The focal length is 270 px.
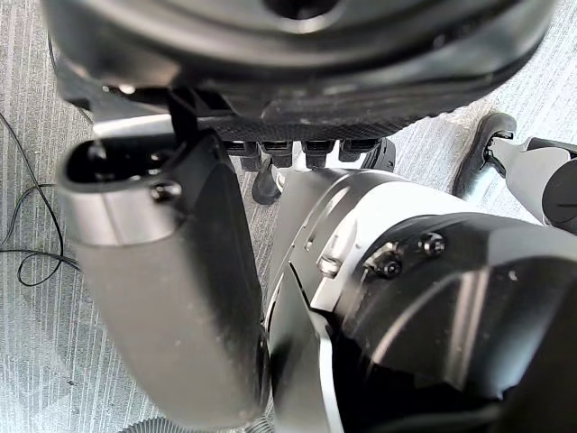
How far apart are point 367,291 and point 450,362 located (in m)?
0.034

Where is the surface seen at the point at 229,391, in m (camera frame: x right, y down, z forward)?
(-0.016, 0.042, 0.067)

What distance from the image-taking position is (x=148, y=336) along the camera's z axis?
0.054 m

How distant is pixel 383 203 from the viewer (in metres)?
0.127

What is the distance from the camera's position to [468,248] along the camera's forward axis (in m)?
0.094

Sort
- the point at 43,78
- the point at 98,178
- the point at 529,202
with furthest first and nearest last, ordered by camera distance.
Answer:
the point at 43,78
the point at 529,202
the point at 98,178

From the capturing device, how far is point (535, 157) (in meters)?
0.405

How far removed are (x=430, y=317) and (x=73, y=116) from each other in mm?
744

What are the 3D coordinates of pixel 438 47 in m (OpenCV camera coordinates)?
(0.023, -0.028, 0.043)

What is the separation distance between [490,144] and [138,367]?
27.80 inches

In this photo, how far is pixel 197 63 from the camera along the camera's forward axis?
43mm

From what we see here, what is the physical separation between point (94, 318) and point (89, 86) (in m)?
0.941

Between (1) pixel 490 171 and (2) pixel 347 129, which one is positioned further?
(1) pixel 490 171

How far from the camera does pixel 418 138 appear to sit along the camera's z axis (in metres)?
0.600

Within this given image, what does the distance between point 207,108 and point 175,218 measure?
2.9 centimetres

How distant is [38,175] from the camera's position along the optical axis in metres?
0.614

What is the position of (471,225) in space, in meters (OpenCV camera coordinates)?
(0.065, 0.002, 0.100)

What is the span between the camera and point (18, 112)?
569mm

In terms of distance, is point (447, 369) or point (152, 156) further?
point (447, 369)

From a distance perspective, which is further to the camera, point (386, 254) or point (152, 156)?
point (386, 254)

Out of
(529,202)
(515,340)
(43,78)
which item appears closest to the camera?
(515,340)

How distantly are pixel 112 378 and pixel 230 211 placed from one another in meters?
1.108

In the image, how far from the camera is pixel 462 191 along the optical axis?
0.634 metres
